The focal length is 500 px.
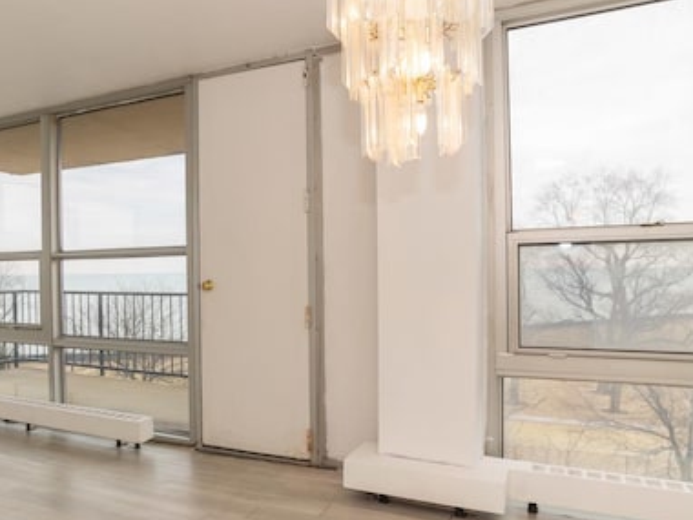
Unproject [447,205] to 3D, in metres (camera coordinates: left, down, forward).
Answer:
(-0.51, -0.28, 2.69)

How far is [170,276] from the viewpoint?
12.6ft

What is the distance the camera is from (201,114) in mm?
3588

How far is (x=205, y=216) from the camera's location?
3571 mm

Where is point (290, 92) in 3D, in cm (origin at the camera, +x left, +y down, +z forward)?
(39, -111, 334)

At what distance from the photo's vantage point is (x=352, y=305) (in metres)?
3.20

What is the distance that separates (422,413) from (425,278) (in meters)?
0.72

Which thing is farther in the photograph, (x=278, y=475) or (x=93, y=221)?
(x=93, y=221)

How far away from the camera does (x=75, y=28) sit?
9.30 feet

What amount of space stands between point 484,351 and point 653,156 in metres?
1.33

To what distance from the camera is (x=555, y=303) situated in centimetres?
294

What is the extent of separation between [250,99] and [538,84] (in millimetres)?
1797

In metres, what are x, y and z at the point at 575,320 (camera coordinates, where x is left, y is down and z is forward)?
(-1.23, 0.33, 2.90)

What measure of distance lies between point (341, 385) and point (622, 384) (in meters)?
1.54

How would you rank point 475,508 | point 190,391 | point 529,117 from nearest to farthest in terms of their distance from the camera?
1. point 475,508
2. point 529,117
3. point 190,391

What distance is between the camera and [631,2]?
2.83 metres

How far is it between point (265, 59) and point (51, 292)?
8.85ft

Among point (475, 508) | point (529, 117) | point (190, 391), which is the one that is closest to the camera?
point (475, 508)

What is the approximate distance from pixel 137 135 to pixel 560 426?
3.65 m

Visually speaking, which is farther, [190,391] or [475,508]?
[190,391]

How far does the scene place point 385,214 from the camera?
9.26ft

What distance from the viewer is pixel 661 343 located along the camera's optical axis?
2.78 meters

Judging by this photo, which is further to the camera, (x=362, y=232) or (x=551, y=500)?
(x=362, y=232)
